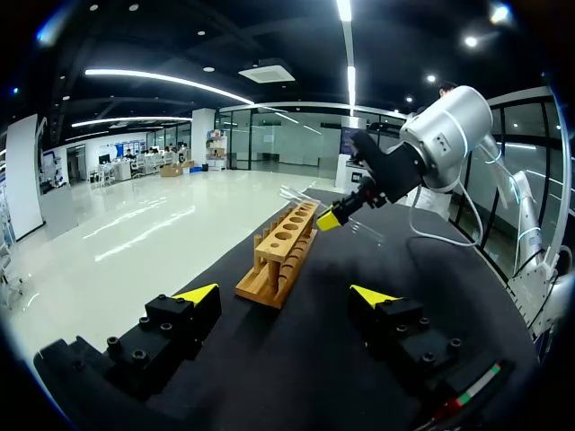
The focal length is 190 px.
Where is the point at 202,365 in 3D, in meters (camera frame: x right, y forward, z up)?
(-0.092, 0.135, -0.150)

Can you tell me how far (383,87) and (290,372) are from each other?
4.559 meters

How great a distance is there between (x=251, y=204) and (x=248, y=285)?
312.9 centimetres

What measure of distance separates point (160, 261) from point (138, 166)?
5556 millimetres

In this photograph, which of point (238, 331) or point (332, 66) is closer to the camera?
point (238, 331)

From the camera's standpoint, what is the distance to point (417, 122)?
0.207m

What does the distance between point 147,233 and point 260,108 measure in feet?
16.448

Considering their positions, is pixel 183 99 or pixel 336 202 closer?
pixel 336 202

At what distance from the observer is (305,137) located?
5350mm

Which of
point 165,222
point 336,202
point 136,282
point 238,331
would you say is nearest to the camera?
point 238,331

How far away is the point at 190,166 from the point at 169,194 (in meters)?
2.338

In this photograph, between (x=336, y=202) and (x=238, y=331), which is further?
(x=336, y=202)

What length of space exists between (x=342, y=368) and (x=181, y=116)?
7.358 m

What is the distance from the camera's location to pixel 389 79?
2557 millimetres

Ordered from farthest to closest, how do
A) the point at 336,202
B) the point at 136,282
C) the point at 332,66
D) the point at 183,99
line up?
1. the point at 183,99
2. the point at 332,66
3. the point at 136,282
4. the point at 336,202

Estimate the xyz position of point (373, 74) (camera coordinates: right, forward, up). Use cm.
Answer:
(155.5, 257.6, 275.1)

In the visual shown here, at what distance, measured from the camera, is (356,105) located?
4377mm

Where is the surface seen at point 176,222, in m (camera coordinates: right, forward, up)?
(-1.678, 2.397, -0.045)

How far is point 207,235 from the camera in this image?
212.5 cm

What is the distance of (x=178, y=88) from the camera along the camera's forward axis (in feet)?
10.729

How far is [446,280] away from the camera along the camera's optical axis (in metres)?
0.272

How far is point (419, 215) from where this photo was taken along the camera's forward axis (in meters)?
0.705

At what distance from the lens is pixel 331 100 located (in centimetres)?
442.9
